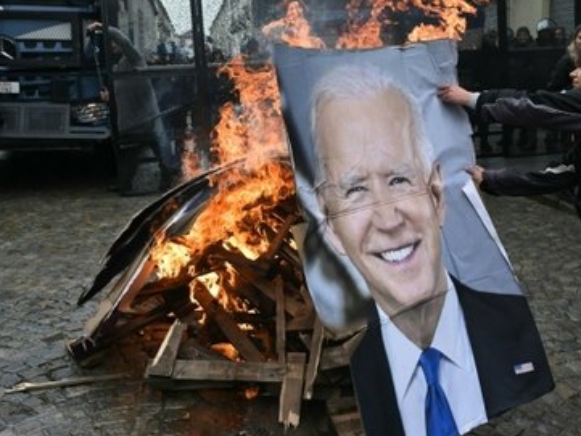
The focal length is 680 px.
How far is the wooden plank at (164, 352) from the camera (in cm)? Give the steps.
Opposite edges: (183, 322), (155, 378)
True span ≈ 36.0 cm
Apparent span = √((183 − 155)² + (378 − 322)²) = 63 px
Depth = focal length × true span ÷ apparent span = 680 × 36.0 ÷ 63 = 388.6 cm
